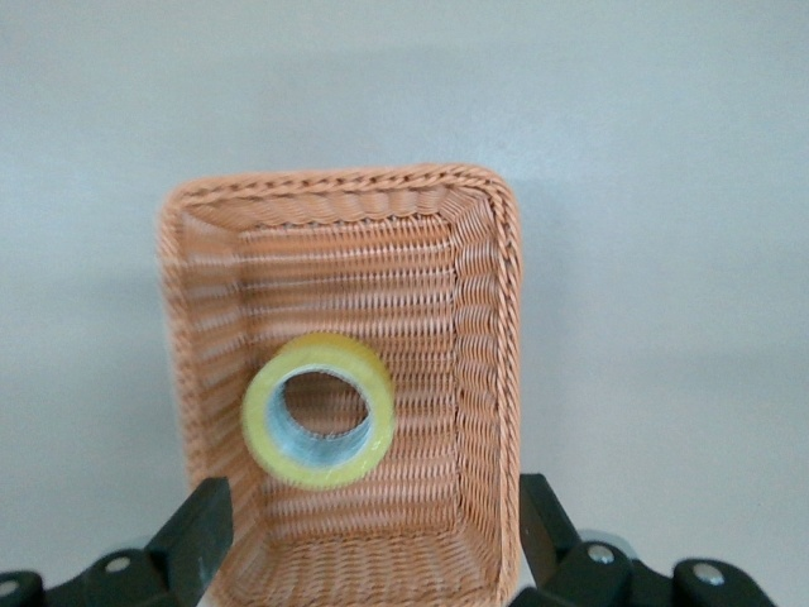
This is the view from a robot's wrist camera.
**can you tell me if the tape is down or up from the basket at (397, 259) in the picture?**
down

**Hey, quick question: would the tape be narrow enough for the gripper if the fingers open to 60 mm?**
no

